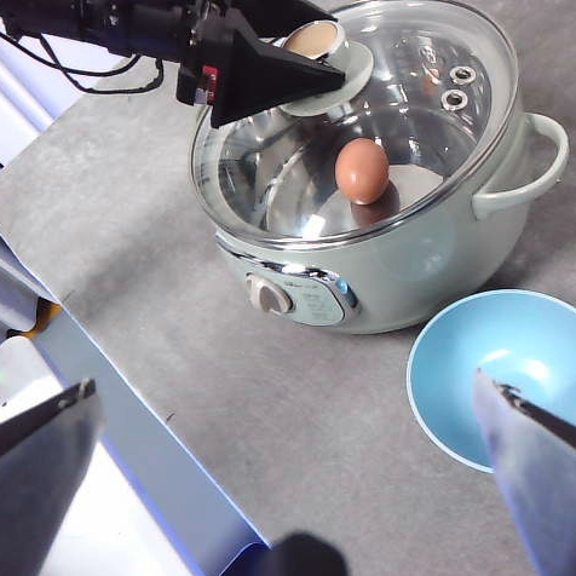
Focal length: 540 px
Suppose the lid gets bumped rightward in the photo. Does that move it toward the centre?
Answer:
no
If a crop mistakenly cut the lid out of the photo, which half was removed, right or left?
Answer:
right
